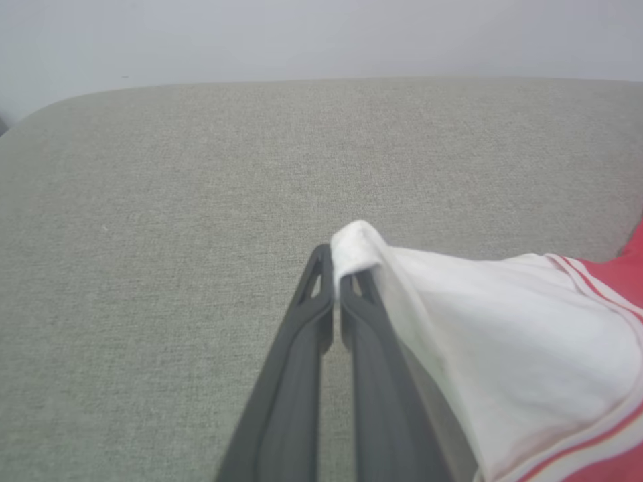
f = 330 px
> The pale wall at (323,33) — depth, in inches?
21.1
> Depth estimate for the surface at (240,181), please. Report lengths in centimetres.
25.8
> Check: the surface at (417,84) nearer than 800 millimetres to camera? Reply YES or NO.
YES
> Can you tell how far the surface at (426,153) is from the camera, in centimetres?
27.1
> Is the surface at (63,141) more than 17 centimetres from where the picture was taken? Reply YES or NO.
YES
